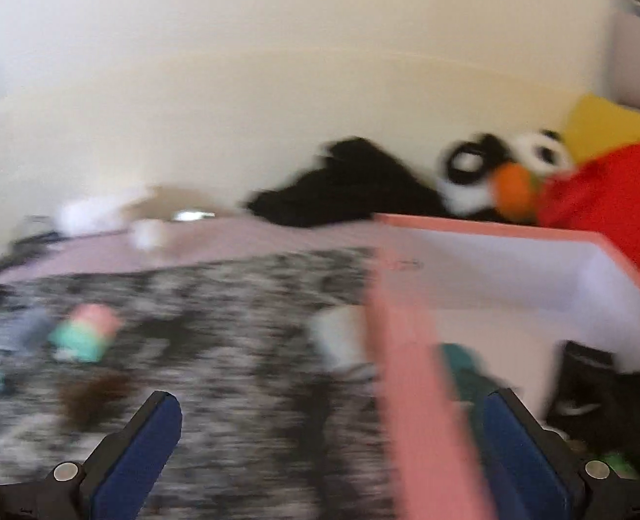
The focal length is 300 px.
How much further away from here is point <52, 166> than point <76, 426>? Tell me briefly.

Approximately 0.339m.

Nearer to camera: point <301, 227>, or point <338, 278>? Tell me briefly.

The closer one is point <338, 278>.

Please tell me the depth of point <408, 499> as seen from the camera. Tell me briefly.

Depth: 0.207m.

Less than 1m from the camera: is that where point <362, 195> is? (yes/no)

yes

At what distance from the camera does point <499, 77> appear? Tell me briefly.

0.603m.

what is distance between point <301, 227> and point <362, 195>
Tell me briefly.

Somewhere around 0.124m.

